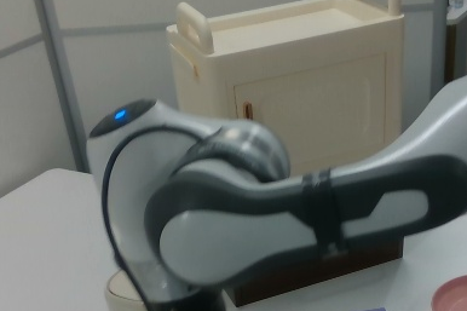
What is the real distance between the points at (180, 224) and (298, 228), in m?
0.09
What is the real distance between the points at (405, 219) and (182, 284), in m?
0.25
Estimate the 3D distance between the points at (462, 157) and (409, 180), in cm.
4.3
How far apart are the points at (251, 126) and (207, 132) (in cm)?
4.2
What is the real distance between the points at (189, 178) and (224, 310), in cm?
22.3
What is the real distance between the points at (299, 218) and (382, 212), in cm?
6.3
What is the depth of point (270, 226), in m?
0.56
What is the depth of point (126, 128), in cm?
63.5
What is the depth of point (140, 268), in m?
0.70
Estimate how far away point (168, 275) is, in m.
0.70
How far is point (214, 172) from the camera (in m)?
0.59
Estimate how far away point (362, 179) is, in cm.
54.4
